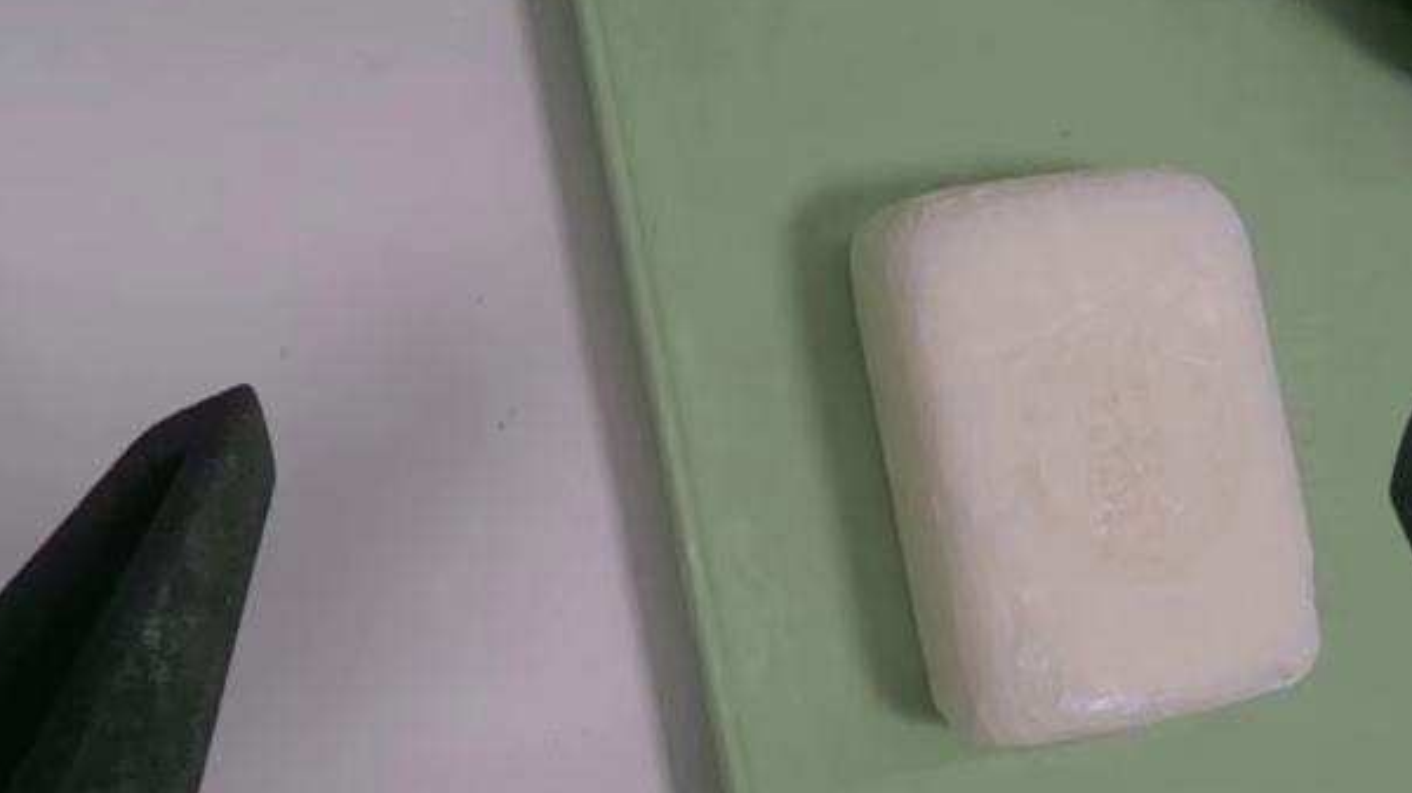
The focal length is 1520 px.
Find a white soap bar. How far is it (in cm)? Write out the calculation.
Position in the image: (1062, 321)
Opposite edges: (1035, 176), (1141, 724)
Apparent size = √((1141 - 1035)² + (724 - 176)²) = 558 px
Actual size ≈ 8.5 cm
Distance = focal length · actual size / apparent size = 1520 · 8.5 / 558 = 23.2 cm
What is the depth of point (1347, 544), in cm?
26.5
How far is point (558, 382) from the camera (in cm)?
24.6
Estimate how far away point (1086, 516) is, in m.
0.23
